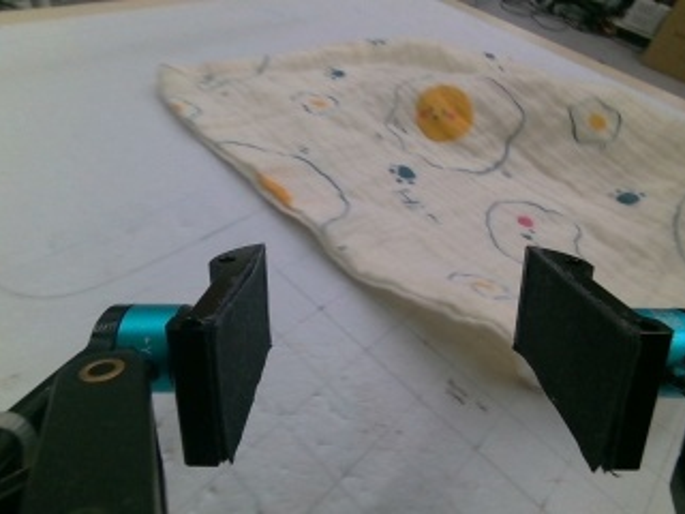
Guess how far the point at (16, 172) is from the lens. Report lengths in cm. Roughly is fine. Leave out the unit. 20
Depth estimate for the point at (647, 360), please. Report lengths in cm. Roughly is fine. Leave out the unit. 7
The point at (108, 298) to the point at (58, 150), how far? Report lengths in cm. Roughly is fine. Leave out the unit. 10
